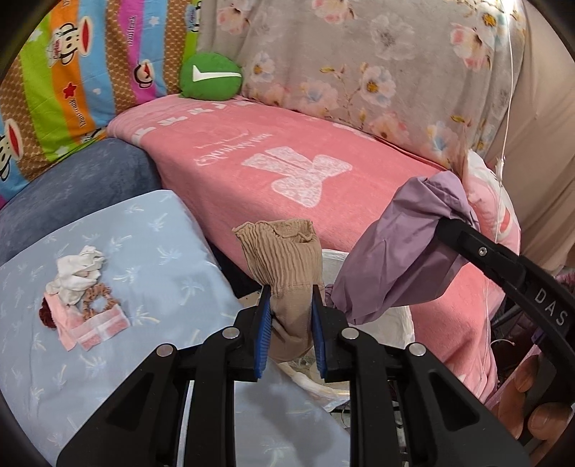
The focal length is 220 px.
From the lens, the pink blanket at (287,158) is about 56.2 cm away.
The depth of the beige ribbed sock at (284,258) is 11.3 cm.
Straight-line distance, the pale blue table at (151,230) to the lilac cloth at (402,258): 41.9 cm.
The pale blue table at (151,230) lies at roughly 36.7 cm from the camera.
Depth comparison of the lilac cloth at (402,258) and the spot at (256,77): the farther is the spot at (256,77).
From the lens, the spot at (339,364) is about 6.4 cm away.
As for the spot at (350,296) and the green round cushion at (210,76), the farther away is the green round cushion at (210,76).
